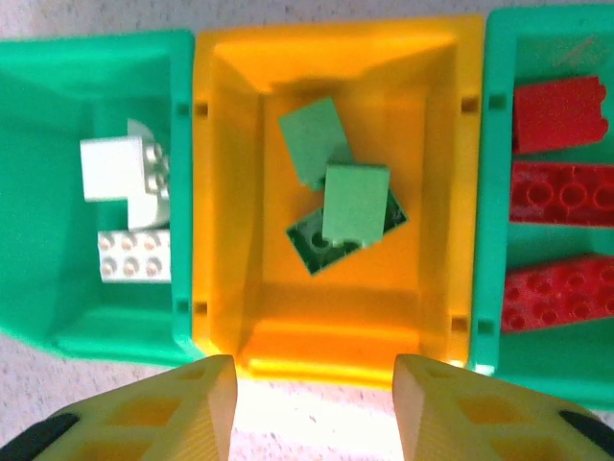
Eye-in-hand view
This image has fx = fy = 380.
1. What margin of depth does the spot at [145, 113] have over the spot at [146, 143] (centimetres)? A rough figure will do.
4
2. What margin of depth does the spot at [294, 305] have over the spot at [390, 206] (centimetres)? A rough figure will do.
4
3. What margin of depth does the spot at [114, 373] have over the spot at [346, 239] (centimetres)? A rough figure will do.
8
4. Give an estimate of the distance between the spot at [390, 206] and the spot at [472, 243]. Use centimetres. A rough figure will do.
6
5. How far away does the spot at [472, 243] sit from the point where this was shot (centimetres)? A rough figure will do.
15
